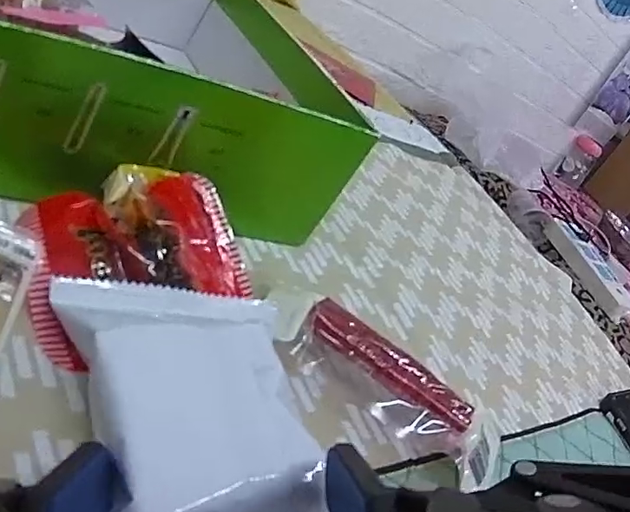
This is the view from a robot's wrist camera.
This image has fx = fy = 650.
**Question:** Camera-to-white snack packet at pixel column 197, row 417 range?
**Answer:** Approx. 6 inches

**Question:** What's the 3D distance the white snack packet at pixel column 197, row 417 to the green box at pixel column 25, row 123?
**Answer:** Approx. 5 inches

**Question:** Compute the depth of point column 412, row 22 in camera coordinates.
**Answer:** Approx. 39 inches

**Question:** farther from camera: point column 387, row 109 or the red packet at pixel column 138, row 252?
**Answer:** Point column 387, row 109

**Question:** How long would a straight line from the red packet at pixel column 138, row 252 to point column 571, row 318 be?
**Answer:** Approx. 14 inches

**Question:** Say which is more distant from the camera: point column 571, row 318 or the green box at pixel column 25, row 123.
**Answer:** Point column 571, row 318

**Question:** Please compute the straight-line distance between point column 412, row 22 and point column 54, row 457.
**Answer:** Approx. 38 inches

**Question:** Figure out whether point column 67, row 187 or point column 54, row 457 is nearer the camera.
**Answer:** Point column 54, row 457

